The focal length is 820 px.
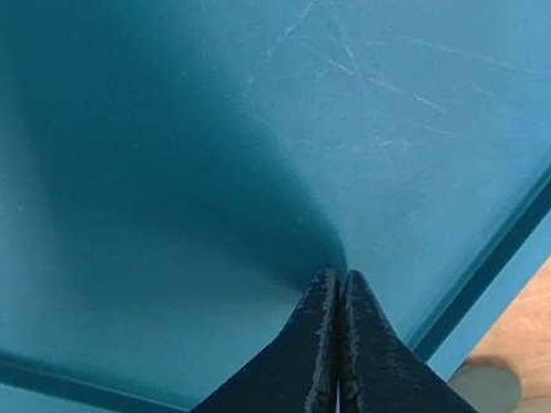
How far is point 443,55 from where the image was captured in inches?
5.36

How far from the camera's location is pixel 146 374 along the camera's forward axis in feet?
0.513

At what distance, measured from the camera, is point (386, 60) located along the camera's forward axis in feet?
0.441

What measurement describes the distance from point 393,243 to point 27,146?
0.067 m

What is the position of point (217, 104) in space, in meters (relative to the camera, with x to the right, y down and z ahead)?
(-0.009, -0.016, 0.132)

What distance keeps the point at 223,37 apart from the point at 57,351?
64 millimetres

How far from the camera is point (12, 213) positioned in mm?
134

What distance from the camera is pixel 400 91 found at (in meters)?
0.138

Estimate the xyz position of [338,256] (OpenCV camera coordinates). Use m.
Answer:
(0.012, 0.009, 0.152)

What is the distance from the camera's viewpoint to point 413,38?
0.437 ft

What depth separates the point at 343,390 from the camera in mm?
106

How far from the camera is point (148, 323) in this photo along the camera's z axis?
0.150m

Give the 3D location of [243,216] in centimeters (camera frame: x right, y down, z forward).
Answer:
(-0.5, 0.2, 14.4)

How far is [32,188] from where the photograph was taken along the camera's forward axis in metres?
0.132

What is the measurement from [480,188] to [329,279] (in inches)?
1.32

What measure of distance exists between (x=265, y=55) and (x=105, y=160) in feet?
0.099

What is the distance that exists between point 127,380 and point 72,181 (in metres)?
0.043

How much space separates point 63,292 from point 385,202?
0.191ft
